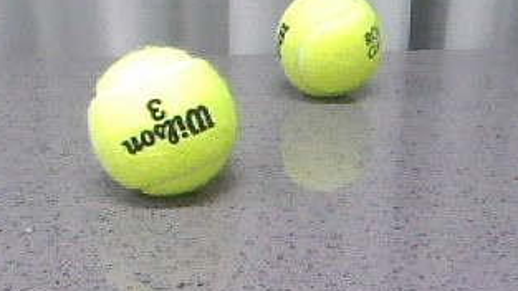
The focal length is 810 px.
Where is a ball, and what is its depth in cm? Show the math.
Location: (163, 114)
Edge pixels: (93, 98), (233, 145)
Size in the image = √((233 - 93)² + (145 - 98)²) = 148 px
Actual size ≈ 6.5 cm
Distance from the camera = focal length · actual size / size in the image = 810 · 6.5 / 148 = 35.6 cm
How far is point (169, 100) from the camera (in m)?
0.347
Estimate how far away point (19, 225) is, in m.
0.356
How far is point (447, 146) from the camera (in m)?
0.439
